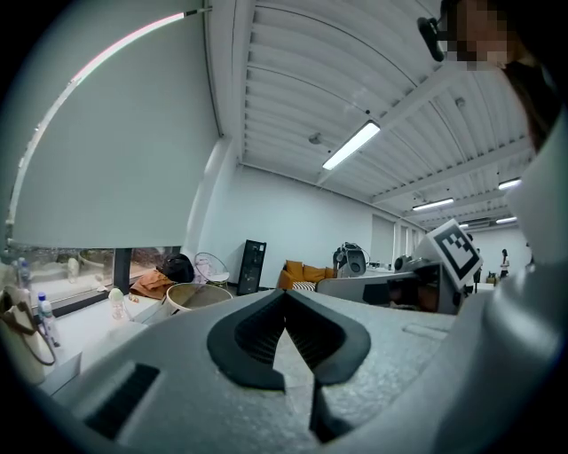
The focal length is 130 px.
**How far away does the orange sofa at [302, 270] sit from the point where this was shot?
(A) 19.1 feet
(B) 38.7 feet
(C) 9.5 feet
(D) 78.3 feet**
(C)

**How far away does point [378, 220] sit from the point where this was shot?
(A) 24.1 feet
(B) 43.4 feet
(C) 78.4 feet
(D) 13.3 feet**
(D)

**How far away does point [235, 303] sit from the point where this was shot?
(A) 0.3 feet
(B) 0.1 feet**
(A)

